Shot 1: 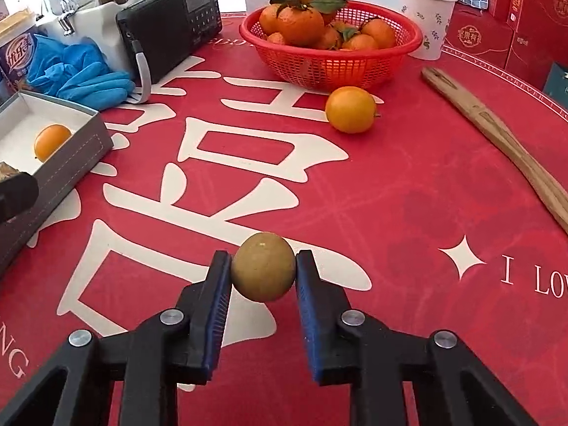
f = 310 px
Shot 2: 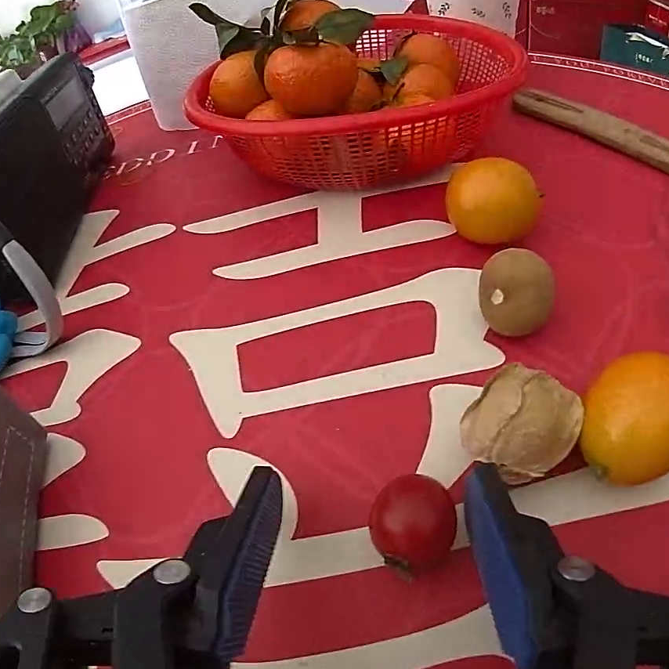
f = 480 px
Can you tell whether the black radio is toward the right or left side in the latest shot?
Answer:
left
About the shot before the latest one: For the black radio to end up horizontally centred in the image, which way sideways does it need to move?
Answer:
right
